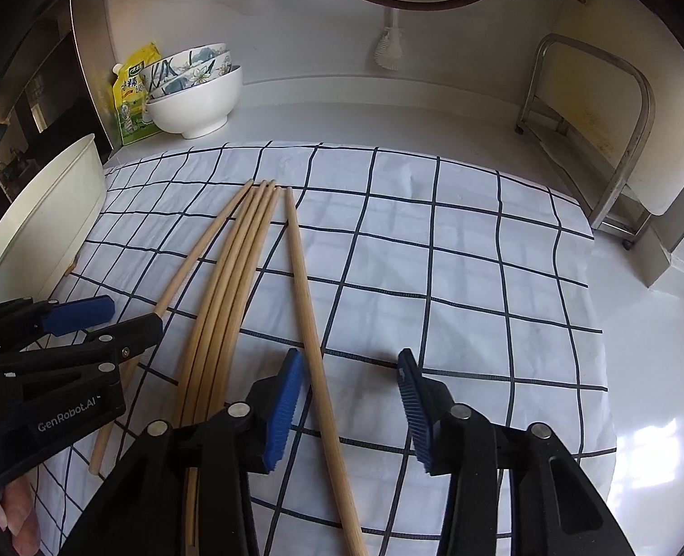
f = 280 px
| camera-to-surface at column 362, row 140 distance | 25.9 centimeters |
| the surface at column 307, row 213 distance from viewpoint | 18.6 centimeters |
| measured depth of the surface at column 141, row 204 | 21.2 centimeters |
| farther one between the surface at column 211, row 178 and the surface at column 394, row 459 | The surface at column 211, row 178 |
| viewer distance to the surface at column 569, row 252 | 14.9 centimeters |
